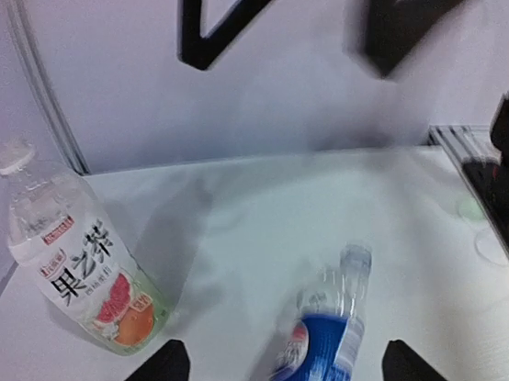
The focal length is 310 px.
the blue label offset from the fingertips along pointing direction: 5.6 cm
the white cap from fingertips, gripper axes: Left by 17.7 cm, up by 5.0 cm, forward by 8.9 cm
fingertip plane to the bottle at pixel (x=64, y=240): 8.6 cm
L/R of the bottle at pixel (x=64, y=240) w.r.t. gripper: Left
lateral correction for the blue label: Right
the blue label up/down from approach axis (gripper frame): Down by 10.3 cm
